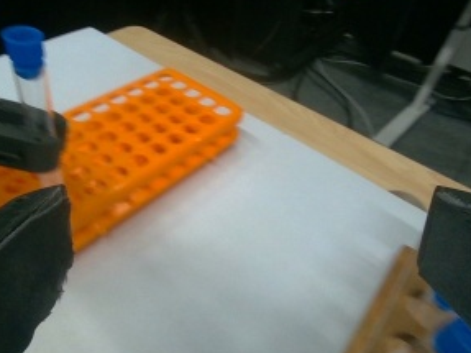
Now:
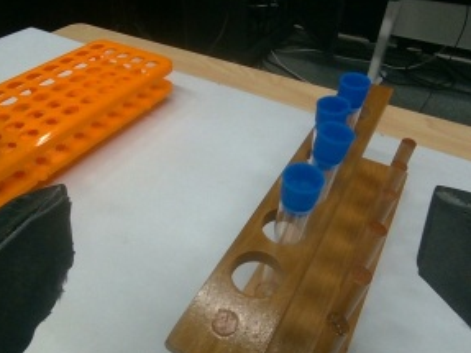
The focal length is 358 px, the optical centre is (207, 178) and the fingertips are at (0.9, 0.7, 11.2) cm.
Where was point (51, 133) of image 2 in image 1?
[122, 185]
